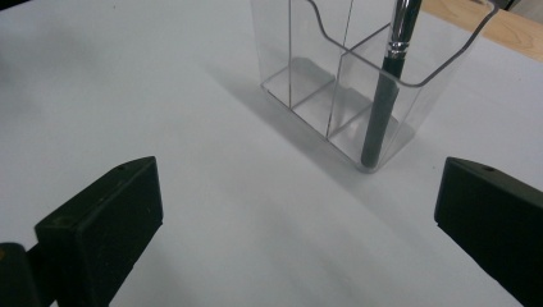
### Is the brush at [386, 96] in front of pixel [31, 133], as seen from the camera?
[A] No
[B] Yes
[B] Yes

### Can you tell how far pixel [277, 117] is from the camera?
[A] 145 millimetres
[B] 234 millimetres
[B] 234 millimetres

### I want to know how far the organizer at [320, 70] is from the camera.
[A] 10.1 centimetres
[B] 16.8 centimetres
[B] 16.8 centimetres

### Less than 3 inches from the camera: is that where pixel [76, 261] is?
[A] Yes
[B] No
[A] Yes

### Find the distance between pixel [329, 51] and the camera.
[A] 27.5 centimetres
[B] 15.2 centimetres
[B] 15.2 centimetres

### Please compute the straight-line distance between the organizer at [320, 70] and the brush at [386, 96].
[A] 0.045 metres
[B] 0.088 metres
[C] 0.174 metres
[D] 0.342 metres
[A] 0.045 metres

